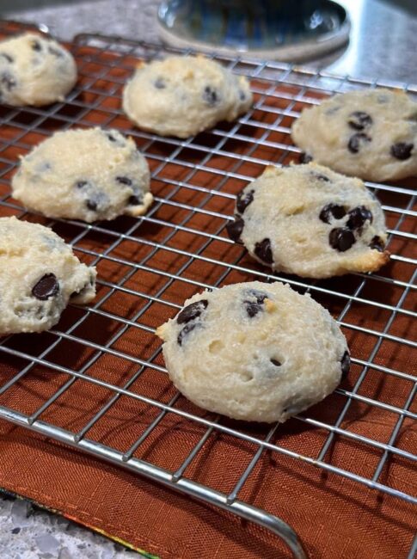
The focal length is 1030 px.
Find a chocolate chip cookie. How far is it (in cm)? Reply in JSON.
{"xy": [254, 352], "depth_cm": 30.6}
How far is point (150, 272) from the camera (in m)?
0.363
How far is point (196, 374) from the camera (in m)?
0.308
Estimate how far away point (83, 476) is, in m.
0.296
